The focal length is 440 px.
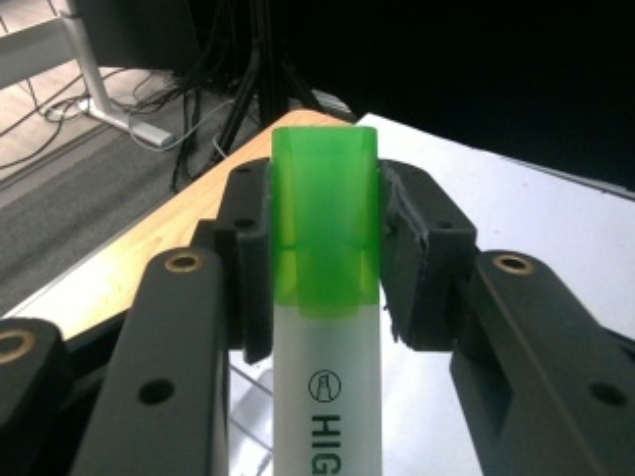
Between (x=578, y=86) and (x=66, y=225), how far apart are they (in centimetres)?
139.7

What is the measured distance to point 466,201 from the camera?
412 millimetres

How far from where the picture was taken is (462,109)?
1159mm

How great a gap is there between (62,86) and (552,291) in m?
2.33

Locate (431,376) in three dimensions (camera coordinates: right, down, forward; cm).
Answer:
(7.3, 8.9, 28.8)

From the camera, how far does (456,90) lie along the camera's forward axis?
1.14 metres

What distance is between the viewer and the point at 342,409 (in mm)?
102

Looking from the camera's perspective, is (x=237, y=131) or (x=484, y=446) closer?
(x=484, y=446)

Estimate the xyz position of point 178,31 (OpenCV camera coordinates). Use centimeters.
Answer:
(-50.3, -74.6, 156.3)

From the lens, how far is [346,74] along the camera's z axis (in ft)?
4.34

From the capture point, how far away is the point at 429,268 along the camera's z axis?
0.09 metres

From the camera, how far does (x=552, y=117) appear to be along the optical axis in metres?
1.03

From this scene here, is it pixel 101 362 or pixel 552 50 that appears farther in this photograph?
pixel 552 50

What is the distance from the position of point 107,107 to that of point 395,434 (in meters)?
1.80

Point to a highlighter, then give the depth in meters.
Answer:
(325, 301), 0.101 meters

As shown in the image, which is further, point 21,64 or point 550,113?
point 21,64

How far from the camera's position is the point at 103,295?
1.163ft

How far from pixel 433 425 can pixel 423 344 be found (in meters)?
0.20
